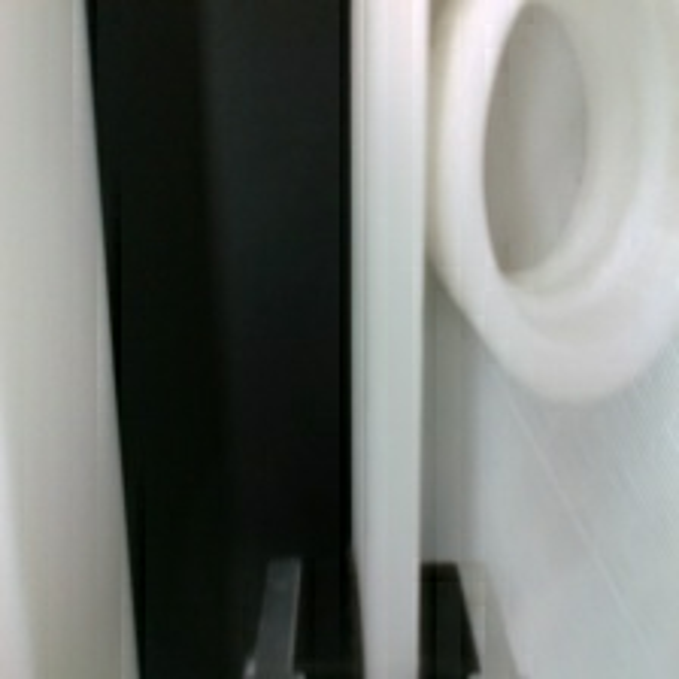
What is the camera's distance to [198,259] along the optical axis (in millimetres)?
84

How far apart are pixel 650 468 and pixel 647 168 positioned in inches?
1.12

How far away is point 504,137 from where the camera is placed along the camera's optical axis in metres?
0.072

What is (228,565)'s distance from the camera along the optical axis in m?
0.091

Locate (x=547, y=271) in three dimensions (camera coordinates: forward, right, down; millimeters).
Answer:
(72, 30, -5)

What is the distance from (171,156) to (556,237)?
0.207 feet

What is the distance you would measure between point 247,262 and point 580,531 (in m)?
0.062

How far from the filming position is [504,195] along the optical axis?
73 mm

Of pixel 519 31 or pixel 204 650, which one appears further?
pixel 204 650

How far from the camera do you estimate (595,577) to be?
0.264ft

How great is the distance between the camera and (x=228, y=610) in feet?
0.304

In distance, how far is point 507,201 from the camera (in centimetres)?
7.3

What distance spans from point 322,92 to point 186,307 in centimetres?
3.2

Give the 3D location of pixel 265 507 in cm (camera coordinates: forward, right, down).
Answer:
(9.0, -1.5, 1.8)

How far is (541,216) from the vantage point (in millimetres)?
73

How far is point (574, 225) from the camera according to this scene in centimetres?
7.3

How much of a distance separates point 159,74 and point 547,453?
72mm

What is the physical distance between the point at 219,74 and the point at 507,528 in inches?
2.51

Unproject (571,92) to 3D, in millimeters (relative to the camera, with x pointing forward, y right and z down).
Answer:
(72, 34, -20)
